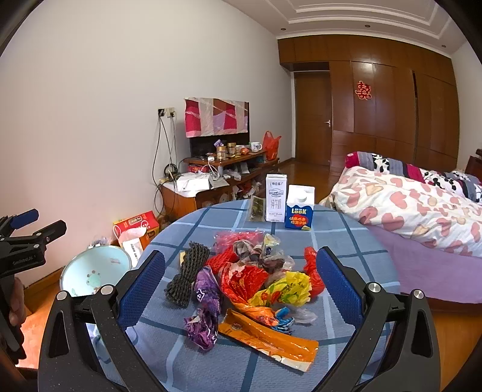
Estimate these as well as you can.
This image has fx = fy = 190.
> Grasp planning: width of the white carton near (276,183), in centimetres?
About 5.3 cm.
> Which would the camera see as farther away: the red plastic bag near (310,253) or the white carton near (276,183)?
The white carton.
